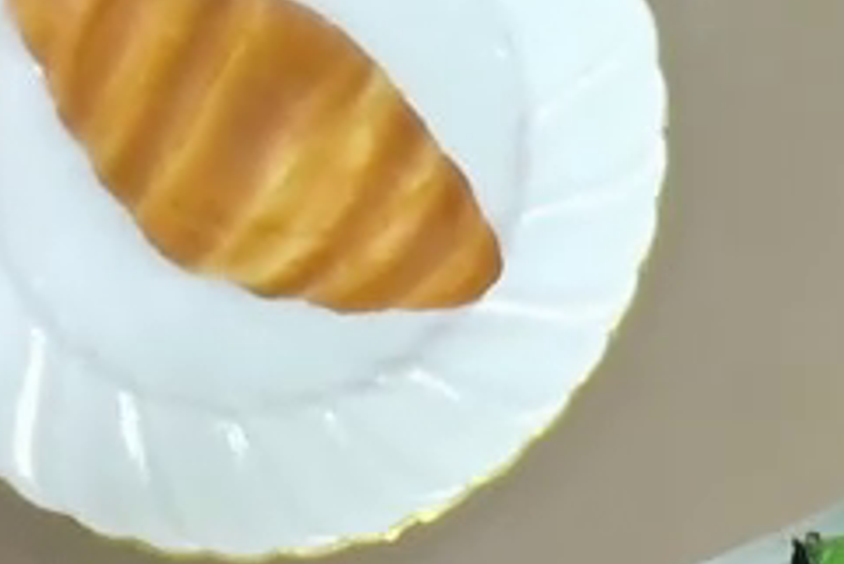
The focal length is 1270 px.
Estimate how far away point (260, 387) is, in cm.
33.6
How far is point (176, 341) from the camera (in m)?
0.331
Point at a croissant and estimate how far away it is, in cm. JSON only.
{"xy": [257, 145], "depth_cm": 29.1}
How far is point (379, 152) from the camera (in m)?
0.301
